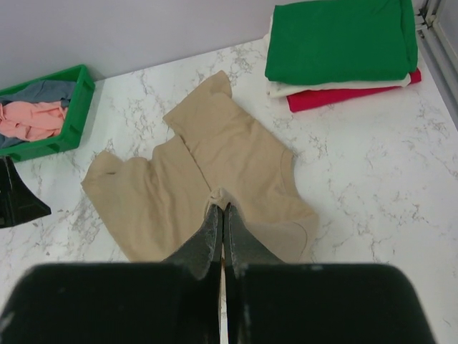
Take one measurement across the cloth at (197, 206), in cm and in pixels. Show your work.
Physical size: about 34.4 cm
Edge pixels: (127, 256), (285, 146)
Size in pixels = sqrt((285 - 127)^2 + (256 - 146)^2) = 193 px
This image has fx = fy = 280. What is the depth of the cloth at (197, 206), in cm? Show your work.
Depth = focal length * physical size / size in pixels = 280 * 34.4 / 193 = 49.9 cm
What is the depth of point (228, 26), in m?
0.642
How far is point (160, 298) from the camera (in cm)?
3.2
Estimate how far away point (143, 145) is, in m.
0.616
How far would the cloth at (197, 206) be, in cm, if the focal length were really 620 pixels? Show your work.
Depth = focal length * physical size / size in pixels = 620 * 34.4 / 193 = 110.5 cm
